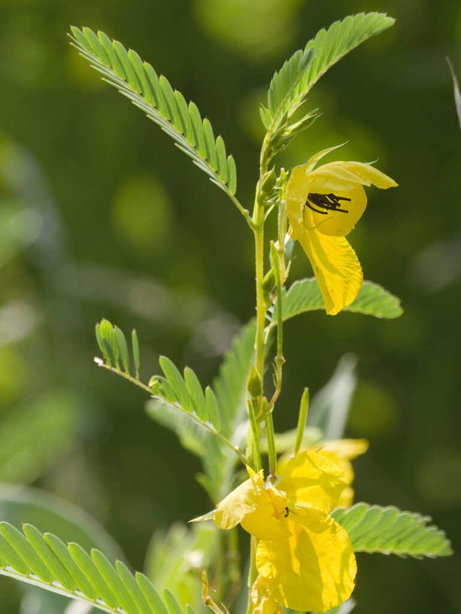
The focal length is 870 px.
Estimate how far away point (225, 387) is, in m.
0.252
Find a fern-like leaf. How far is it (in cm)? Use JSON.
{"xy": [159, 104], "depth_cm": 19.2}
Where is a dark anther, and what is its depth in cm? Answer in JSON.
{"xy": [326, 203], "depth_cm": 18.5}
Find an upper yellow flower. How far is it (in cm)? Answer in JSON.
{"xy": [330, 222], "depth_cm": 18.3}
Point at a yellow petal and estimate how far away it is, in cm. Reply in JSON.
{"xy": [332, 267], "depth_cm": 18.0}
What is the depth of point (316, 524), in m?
0.176
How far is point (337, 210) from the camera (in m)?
0.185
